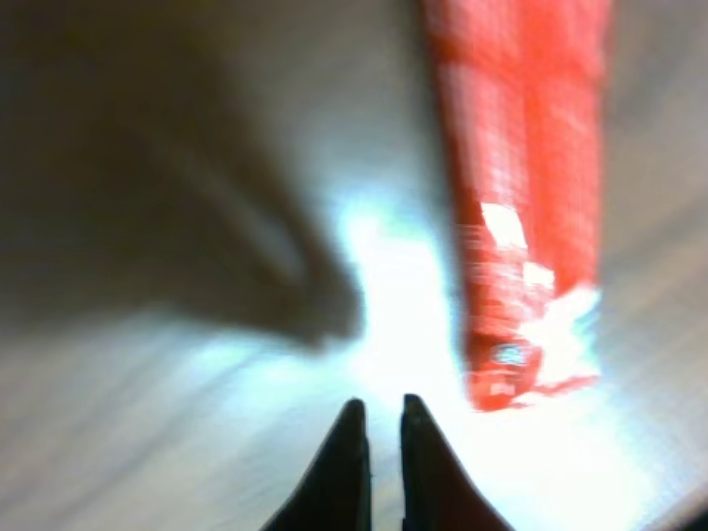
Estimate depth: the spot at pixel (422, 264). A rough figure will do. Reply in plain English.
In camera coordinates, the spot at pixel (422, 264) has a depth of 10 cm.
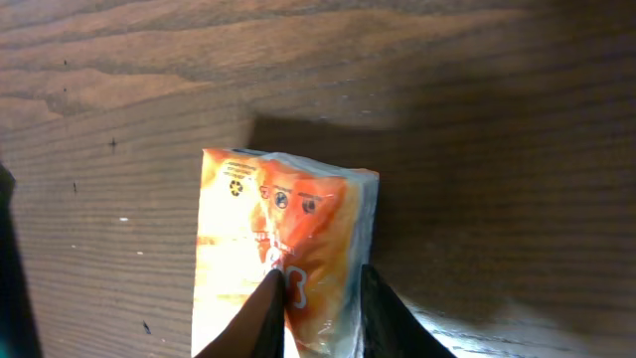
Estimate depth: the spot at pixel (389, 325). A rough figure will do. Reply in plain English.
In camera coordinates, the spot at pixel (389, 325) has a depth of 6 cm.
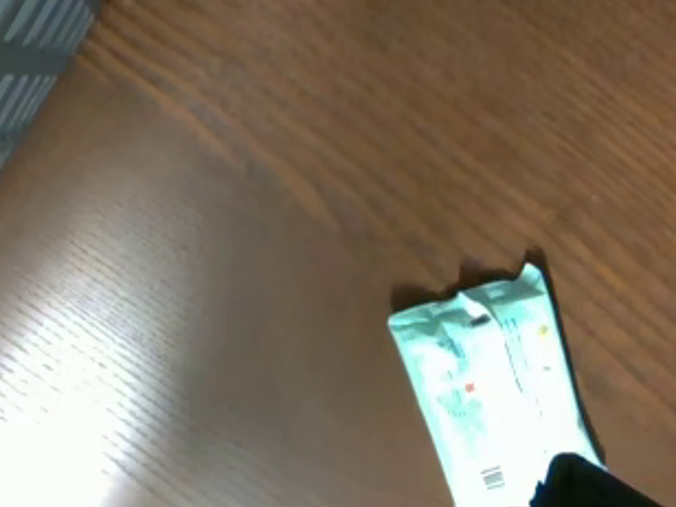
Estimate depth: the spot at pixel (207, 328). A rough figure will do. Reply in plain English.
In camera coordinates, the spot at pixel (207, 328) has a depth of 38 cm.
